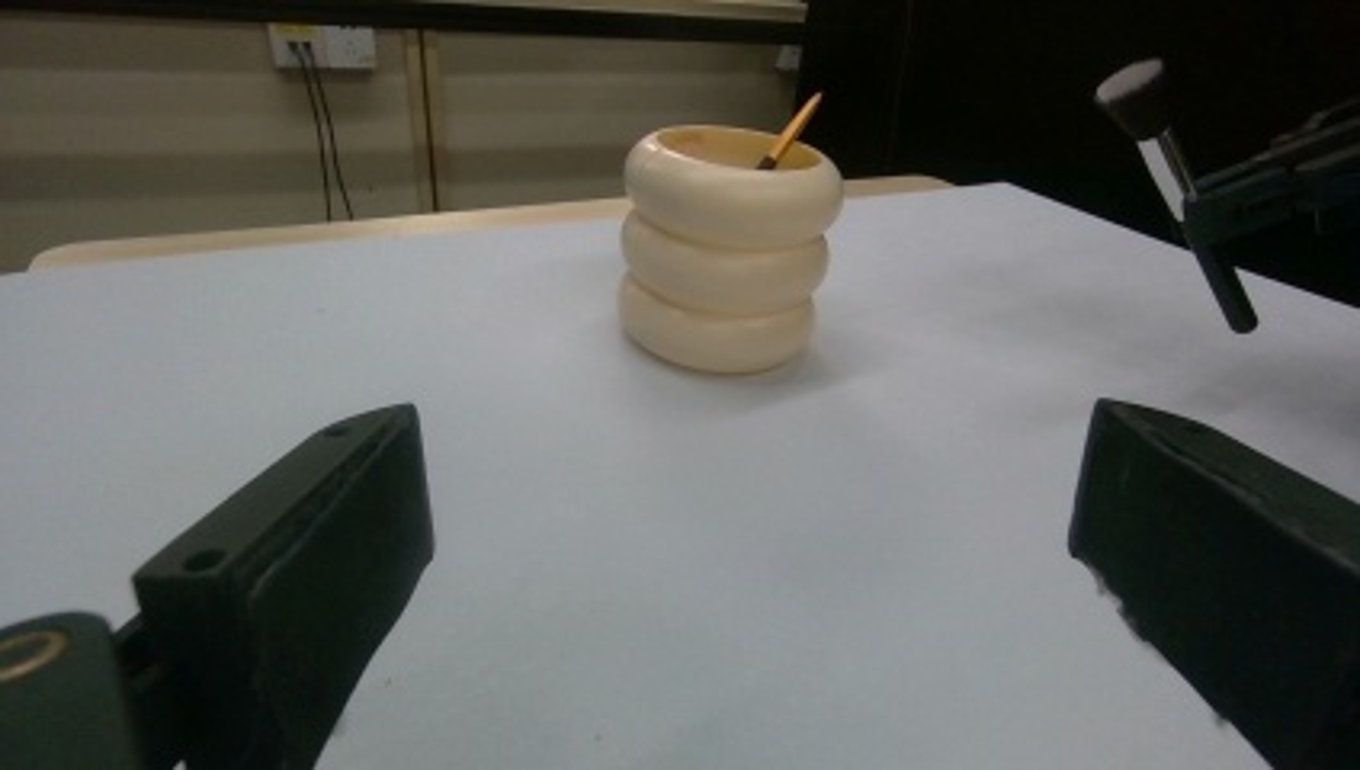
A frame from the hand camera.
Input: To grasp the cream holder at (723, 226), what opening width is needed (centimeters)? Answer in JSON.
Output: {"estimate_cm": 9.4}
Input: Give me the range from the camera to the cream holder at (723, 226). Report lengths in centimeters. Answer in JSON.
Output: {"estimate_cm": 29.3}
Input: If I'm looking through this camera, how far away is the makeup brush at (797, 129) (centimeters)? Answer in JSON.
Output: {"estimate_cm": 34.1}
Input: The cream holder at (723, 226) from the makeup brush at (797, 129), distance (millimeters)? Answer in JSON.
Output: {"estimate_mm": 85}
